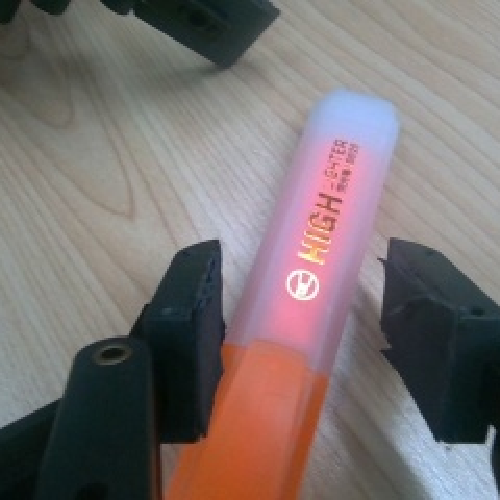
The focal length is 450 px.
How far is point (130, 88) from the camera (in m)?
0.147
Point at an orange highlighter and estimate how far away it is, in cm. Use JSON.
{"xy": [242, 463], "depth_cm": 7.3}
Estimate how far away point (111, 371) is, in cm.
6.1
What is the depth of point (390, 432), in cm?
10.0
